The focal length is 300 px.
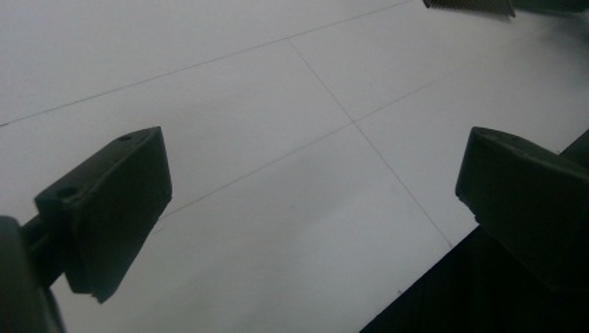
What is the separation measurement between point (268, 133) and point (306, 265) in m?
0.09

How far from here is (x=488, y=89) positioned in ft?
0.89

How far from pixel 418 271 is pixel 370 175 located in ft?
0.22

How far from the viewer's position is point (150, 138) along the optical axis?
0.08 meters

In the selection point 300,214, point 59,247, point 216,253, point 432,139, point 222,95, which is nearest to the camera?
point 59,247

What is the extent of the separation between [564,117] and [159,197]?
35.2 centimetres

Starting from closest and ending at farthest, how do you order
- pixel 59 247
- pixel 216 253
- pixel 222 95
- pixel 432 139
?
pixel 59 247 → pixel 216 253 → pixel 222 95 → pixel 432 139

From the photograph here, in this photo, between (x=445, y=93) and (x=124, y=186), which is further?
(x=445, y=93)

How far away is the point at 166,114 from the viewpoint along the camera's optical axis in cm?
19.1

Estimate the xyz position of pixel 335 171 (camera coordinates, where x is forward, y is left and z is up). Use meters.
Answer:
(0.199, -0.028, -0.004)

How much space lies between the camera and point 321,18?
269mm

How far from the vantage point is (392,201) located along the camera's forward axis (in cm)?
19.8

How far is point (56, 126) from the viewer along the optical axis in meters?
0.17

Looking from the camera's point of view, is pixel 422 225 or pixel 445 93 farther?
pixel 445 93

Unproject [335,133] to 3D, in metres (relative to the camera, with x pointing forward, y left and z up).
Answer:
(0.213, -0.030, 0.023)

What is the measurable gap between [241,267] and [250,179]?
51 mm

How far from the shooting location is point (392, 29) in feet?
0.93

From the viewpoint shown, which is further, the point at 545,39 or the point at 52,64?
the point at 545,39

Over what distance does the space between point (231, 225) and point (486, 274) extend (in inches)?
6.35

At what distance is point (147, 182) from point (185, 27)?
0.19 meters

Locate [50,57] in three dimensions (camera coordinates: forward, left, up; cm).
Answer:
(19.1, 15.6, 7.0)

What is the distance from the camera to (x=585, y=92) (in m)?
0.30

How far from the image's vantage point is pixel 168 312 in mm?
142
